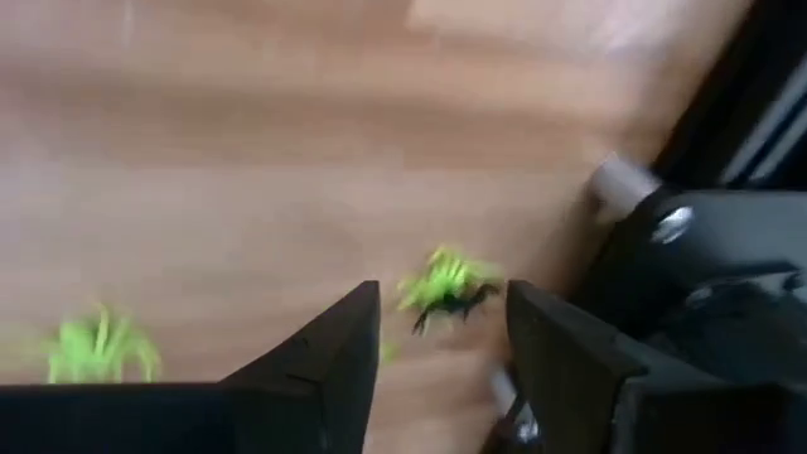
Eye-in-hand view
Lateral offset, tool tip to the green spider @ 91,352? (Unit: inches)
3.7 inches to the left.

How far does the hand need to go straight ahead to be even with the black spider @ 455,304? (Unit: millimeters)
24 millimeters.

